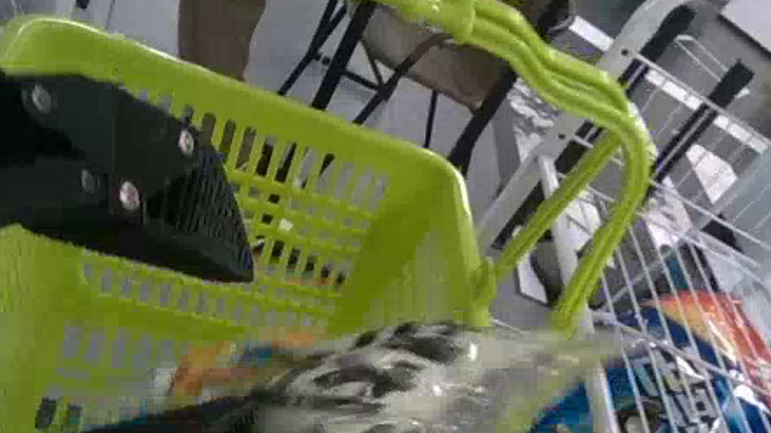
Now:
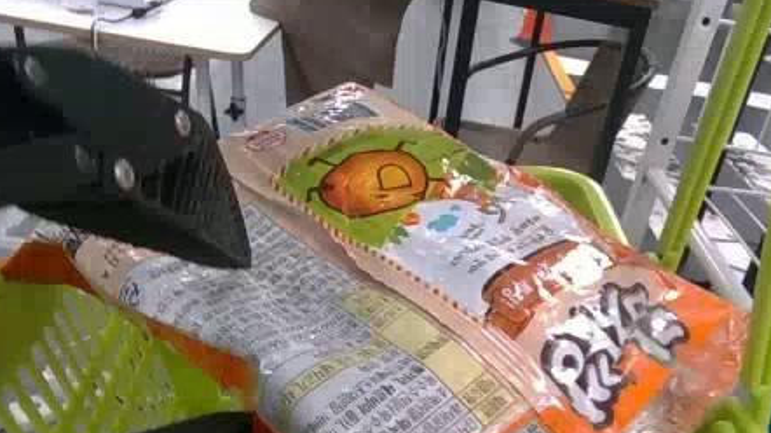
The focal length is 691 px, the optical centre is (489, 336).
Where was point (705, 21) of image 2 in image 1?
[621, 53]
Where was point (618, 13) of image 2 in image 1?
out of view
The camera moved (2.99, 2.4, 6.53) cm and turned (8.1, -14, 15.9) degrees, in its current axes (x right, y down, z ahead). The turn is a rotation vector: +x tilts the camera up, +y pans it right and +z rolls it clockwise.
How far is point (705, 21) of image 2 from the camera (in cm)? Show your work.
Same point in image 1: (621, 53)
Lens distortion: small
Corrected for the turn = (621, 53) rotated by (-8.1, 14, -15.9) degrees = (721, 98)
Shift in y = 98 - 21 = 77 px
Pixels from centre = 98 - 336 = -238 px
Depth = (focal length * move down - pixels from centre * move ahead) / shift = (691 * 2.4 - (-238) * 6.53) / 77 = (1658.4 - (-1554.14)) / 77 = 3212.54 / 77 = 41.7 cm
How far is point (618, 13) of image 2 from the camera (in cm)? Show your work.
Same point in image 1: out of view, so can't triangulate
Depth by eye: about 122.6 cm
